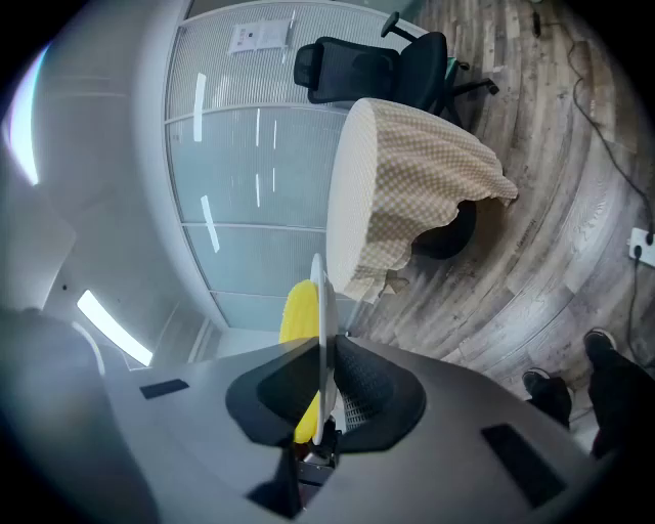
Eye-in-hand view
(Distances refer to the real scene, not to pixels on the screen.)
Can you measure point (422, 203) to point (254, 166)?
4.4 feet

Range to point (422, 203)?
1.1 feet

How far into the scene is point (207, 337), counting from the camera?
7.5 feet

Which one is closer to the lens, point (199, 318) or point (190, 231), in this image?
Point (190, 231)

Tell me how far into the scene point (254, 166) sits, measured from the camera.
3.6 feet

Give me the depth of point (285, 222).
4.8 feet

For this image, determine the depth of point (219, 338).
8.1 feet

